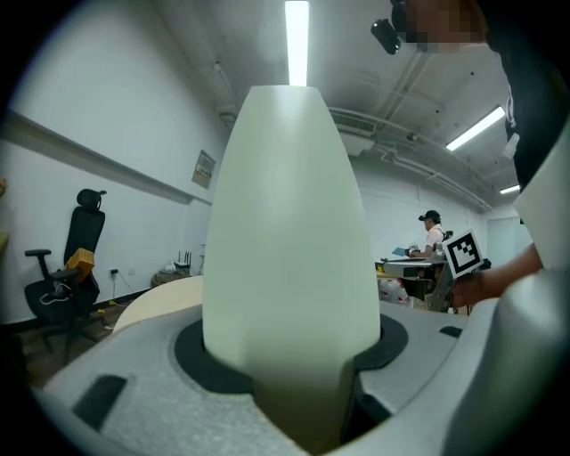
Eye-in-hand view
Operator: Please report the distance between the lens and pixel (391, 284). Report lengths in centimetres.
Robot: 206.4 centimetres.
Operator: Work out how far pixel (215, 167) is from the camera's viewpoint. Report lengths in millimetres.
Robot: 2185 millimetres.
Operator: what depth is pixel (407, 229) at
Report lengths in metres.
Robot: 2.399 metres.
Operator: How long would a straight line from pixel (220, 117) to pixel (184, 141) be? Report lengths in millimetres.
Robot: 1024 millimetres.
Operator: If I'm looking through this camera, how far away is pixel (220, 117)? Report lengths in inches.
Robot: 74.8 inches.
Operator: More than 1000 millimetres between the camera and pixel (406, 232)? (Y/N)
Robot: Y.
